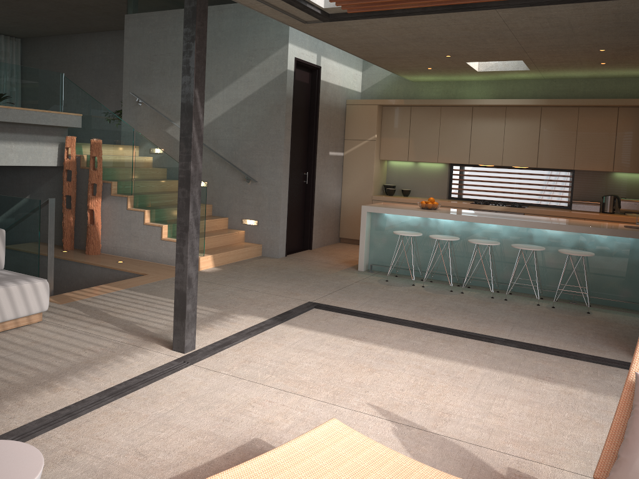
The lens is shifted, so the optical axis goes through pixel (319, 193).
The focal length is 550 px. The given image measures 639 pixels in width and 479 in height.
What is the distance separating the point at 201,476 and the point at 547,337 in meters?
3.57

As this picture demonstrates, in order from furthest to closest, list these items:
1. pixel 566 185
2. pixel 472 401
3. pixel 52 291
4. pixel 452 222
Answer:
1. pixel 566 185
2. pixel 452 222
3. pixel 52 291
4. pixel 472 401

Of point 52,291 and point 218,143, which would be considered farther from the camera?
point 218,143

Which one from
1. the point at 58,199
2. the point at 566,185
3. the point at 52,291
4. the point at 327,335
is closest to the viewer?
the point at 327,335

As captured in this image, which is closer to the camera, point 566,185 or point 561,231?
point 561,231

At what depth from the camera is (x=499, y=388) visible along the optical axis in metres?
3.87

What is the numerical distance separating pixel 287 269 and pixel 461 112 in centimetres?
401

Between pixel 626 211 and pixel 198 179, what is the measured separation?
6.86 m

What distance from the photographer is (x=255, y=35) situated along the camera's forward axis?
822 centimetres

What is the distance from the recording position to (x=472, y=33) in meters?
5.97

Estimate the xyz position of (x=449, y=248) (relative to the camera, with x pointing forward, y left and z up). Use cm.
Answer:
(714, -168, -72)

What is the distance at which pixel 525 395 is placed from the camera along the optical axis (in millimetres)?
3772

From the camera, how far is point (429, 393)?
372 cm

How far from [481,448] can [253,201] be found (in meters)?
5.77

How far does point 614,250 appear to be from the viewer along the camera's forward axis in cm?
625

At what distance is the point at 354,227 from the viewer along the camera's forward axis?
981cm

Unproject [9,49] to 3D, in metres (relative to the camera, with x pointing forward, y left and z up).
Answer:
(14.60, 8.20, 3.81)

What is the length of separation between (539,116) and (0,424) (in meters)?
7.93

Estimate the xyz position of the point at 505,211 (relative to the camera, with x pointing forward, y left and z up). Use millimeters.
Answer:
(8599, -2895, -289)

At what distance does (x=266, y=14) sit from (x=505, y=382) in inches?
159

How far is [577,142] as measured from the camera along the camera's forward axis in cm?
829

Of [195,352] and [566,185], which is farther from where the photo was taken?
[566,185]

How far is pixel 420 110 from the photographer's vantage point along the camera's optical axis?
9.40 metres
